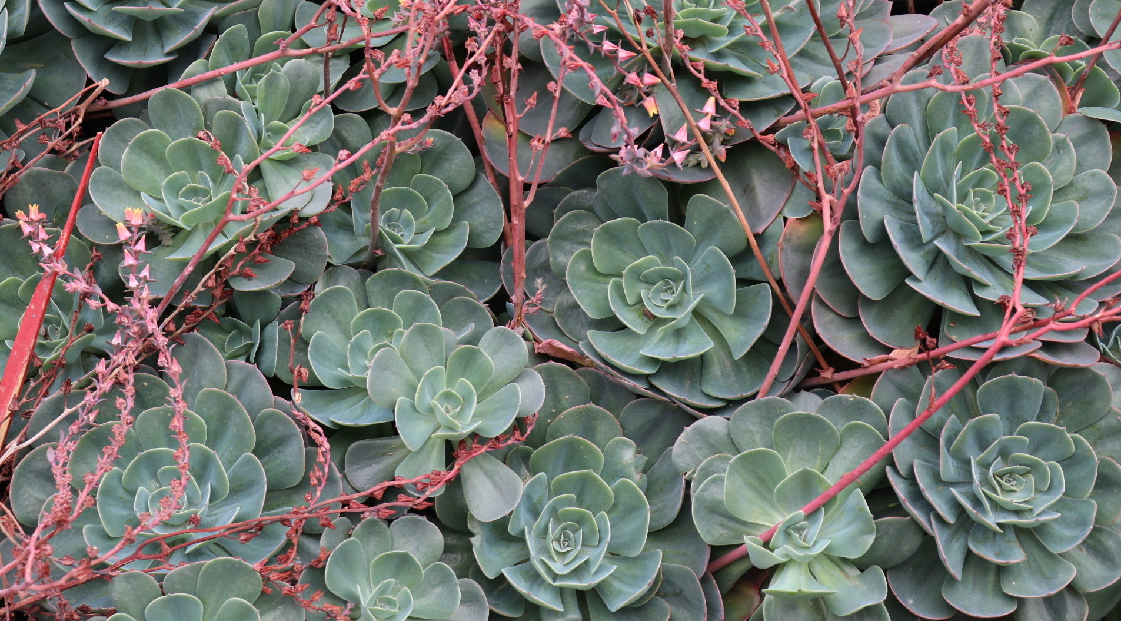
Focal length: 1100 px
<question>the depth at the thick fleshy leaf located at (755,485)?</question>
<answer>Around 71.4 centimeters</answer>
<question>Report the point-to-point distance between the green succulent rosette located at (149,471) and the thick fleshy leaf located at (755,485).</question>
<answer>Around 39.1 centimeters</answer>
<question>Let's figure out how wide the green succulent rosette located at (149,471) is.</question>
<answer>Around 19.2 centimeters</answer>
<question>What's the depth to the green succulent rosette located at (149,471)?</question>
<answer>Around 70.0 centimeters</answer>
